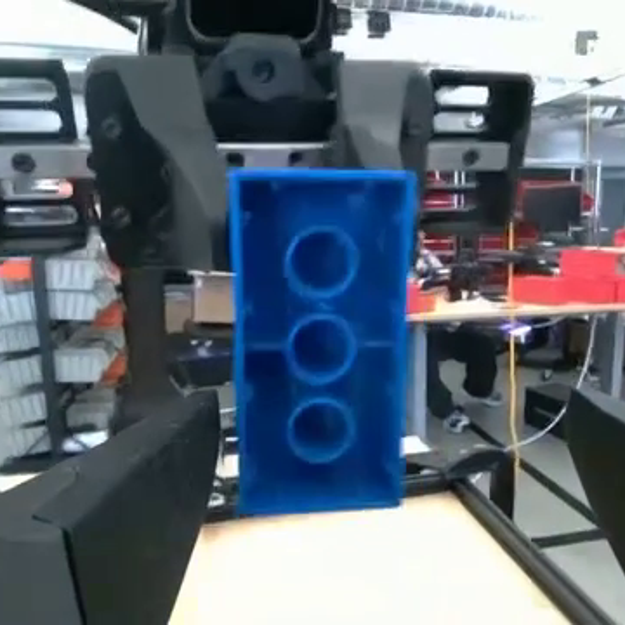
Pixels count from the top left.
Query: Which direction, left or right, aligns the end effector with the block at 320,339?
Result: left
